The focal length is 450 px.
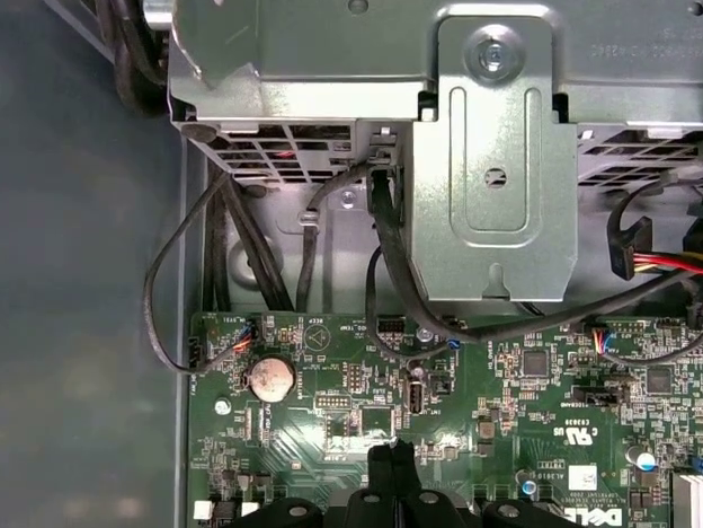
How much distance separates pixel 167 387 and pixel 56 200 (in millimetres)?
98

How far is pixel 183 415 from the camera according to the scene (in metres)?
0.206

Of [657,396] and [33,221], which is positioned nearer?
[33,221]

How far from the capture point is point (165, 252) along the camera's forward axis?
177 millimetres

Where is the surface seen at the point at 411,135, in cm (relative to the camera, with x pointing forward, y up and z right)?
(13.2, 3.8, 1.8)

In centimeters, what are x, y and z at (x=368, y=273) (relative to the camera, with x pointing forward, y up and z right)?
(20.9, -0.4, 0.8)

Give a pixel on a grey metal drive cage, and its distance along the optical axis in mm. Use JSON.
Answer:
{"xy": [487, 163], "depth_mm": 129}

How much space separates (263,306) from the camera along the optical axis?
22.7 cm

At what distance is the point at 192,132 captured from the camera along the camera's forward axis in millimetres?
139

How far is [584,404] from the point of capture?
0.206 metres

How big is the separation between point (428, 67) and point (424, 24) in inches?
0.49

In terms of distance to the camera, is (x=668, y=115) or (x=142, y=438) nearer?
(x=668, y=115)

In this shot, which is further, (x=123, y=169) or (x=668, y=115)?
(x=123, y=169)

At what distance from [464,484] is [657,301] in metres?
0.131

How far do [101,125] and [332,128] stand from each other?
0.075 meters

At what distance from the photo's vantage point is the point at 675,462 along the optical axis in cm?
20.5

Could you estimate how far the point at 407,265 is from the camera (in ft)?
0.448

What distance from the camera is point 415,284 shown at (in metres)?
0.139
